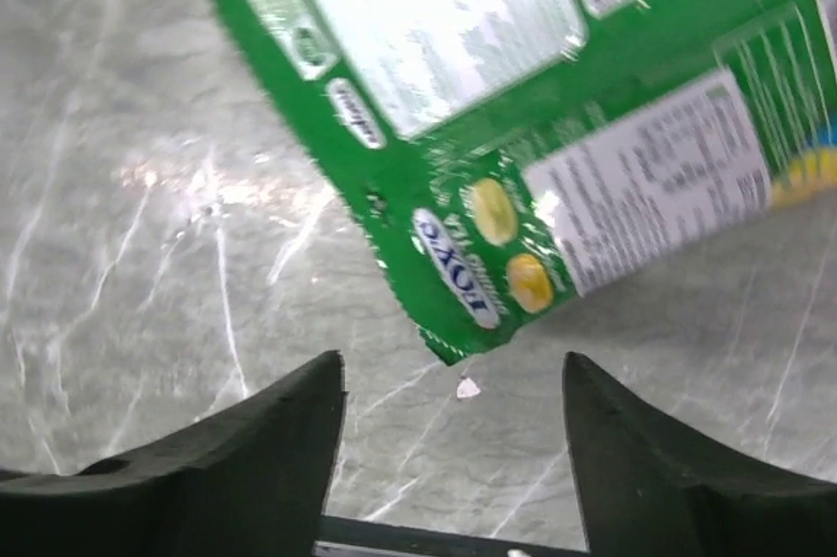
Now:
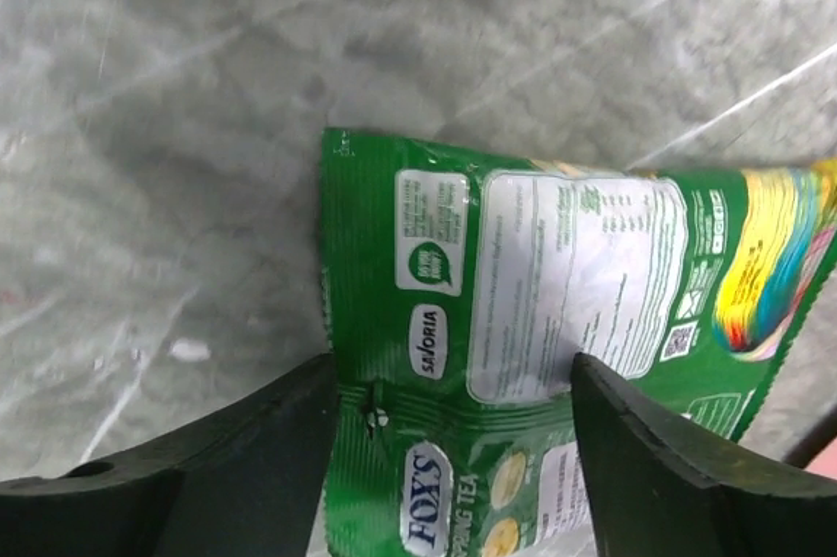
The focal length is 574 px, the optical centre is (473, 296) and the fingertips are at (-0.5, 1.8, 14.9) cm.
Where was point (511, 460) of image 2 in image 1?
[479, 188]
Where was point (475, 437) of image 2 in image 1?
[430, 177]
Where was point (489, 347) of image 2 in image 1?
[381, 87]
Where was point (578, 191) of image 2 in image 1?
out of view
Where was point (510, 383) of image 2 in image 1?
[421, 111]
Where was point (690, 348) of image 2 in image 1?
out of view
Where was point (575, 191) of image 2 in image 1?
out of view
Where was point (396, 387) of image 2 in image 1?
[368, 168]
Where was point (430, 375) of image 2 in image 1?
[377, 144]
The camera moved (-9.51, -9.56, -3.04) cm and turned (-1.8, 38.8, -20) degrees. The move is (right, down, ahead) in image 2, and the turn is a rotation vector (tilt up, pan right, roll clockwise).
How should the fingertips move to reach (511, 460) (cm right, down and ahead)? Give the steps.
In image 1: (479, 188)
Lens distortion: small
With the camera's turn undone = (479, 188) rotated by (1.8, -38.8, 20) degrees = (88, 71)
Shift in x = 88 - 511 = -423 px
Pixels from centre = 88 - 473 = -385 px
Depth = (focal length × move right - pixels from centre × move ahead) / shift = (574 × (-9.51) - (-385) × (-3.04)) / (-423) = (-5458.74 - 1170.4) / (-423) = -6629.14 / (-423) = 15.7 cm
Right of the camera = (x - centre x) × depth / focal length = (511 - 473) × 15.7 / 574 = 1.0 cm
Down from the camera = (y - centre y) × depth / focal length = (460 - 296) × 15.7 / 574 = 4.5 cm
From the fingertips = (right, down, depth) - fingertips = (1.0, 4.5, 15.7) - (-0.5, 1.8, 14.9) = (1.5, 2.7, 0.8) cm
Is that point where the fingertips would close? no
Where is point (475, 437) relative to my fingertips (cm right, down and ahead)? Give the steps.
In image 1: (430, 177)
Lens distortion: small
With the camera's turn undone = (430, 177) rotated by (1.8, -38.8, 20) degrees = (19, 22)
Shift in x = 19 - 475 = -456 px
Pixels from centre = 19 - 473 = -454 px
Depth = (focal length × move right - pixels from centre × move ahead) / shift = (574 × (-9.51) - (-454) × (-3.04)) / (-456) = (-5458.74 - 1380.16) / (-456) = -6838.9 / (-456) = 15.0 cm
Right of the camera = (x - centre x) × depth / focal length = (475 - 473) × 15.0 / 574 = 0.1 cm
Down from the camera = (y - centre y) × depth / focal length = (437 - 296) × 15.0 / 574 = 3.7 cm
From the fingertips = (right, down, depth) - fingertips = (0.1, 3.7, 15.0) - (-0.5, 1.8, 14.9) = (0.6, 1.9, 0.1) cm
Is that point where the fingertips would close? maybe
